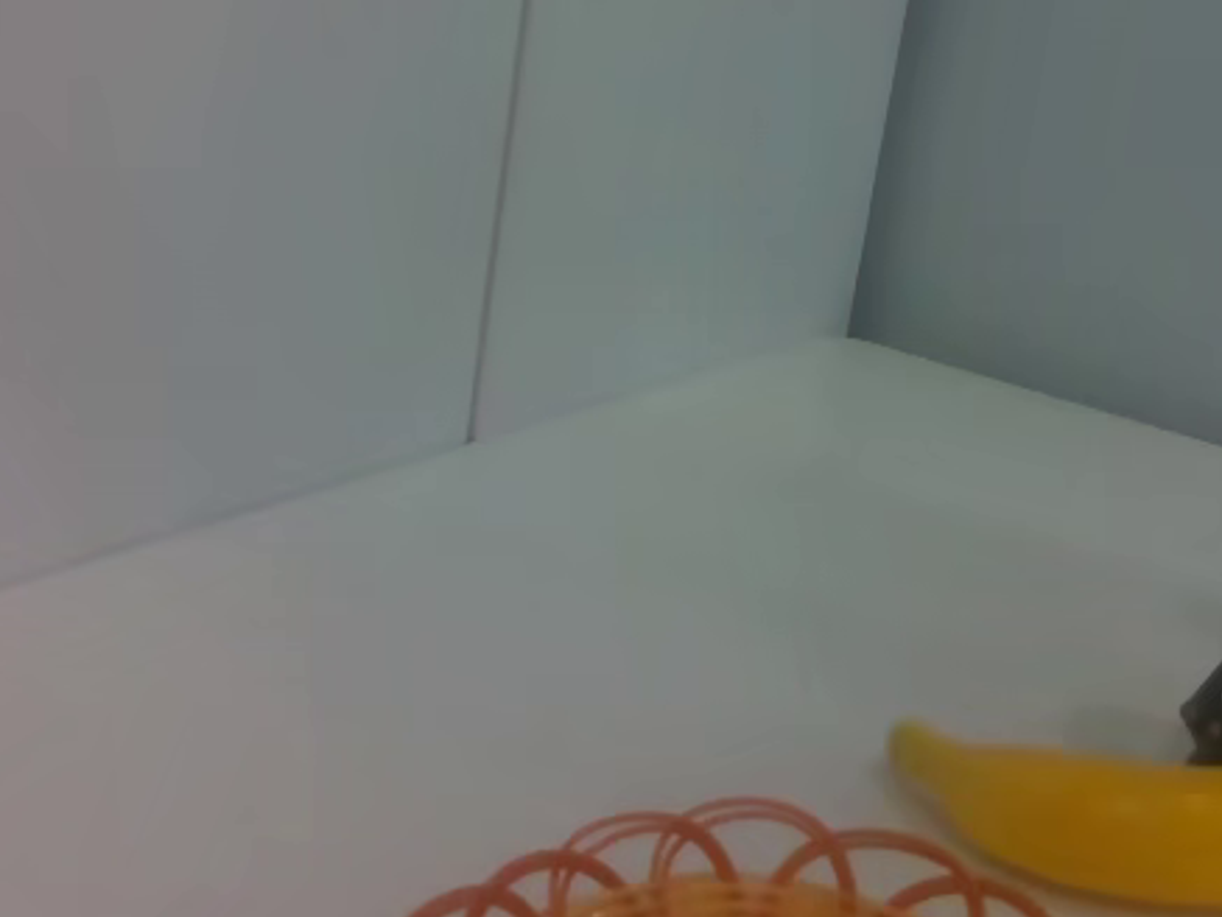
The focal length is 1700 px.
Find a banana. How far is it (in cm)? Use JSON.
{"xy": [1103, 826], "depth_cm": 47.2}
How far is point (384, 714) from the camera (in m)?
0.53
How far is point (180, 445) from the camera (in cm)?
61.9
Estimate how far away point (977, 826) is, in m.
0.49
